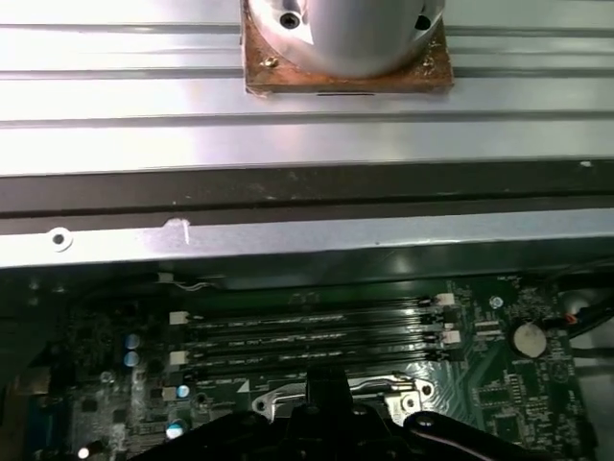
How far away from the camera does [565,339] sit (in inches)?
9.15

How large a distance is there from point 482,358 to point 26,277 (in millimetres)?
232

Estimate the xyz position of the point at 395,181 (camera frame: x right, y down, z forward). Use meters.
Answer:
(0.020, -0.012, 0.083)

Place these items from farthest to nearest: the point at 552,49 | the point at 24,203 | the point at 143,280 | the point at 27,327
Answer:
the point at 552,49 > the point at 143,280 > the point at 27,327 > the point at 24,203

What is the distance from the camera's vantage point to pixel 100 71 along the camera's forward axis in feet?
0.890

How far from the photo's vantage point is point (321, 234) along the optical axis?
0.080m

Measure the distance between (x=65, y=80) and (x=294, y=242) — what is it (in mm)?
275

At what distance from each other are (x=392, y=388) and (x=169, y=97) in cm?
24.3

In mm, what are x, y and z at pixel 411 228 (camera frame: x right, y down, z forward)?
(23, -1, 82)

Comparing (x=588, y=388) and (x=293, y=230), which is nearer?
(x=293, y=230)

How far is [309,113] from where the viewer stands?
279mm

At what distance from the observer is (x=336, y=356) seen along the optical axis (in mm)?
216

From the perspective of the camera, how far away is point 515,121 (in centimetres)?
29.2

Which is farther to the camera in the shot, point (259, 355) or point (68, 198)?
point (259, 355)

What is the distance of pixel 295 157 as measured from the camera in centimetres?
26.9

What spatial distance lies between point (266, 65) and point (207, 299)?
0.171 m

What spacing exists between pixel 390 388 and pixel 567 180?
16.0 centimetres

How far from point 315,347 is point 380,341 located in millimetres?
38

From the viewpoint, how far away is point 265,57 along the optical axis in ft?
0.907

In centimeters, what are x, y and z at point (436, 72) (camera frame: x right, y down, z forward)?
(9.9, -12.2, 28.5)

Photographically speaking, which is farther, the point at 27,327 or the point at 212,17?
the point at 212,17

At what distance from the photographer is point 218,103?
27.4cm

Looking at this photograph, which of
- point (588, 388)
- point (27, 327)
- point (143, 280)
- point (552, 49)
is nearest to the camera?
point (27, 327)
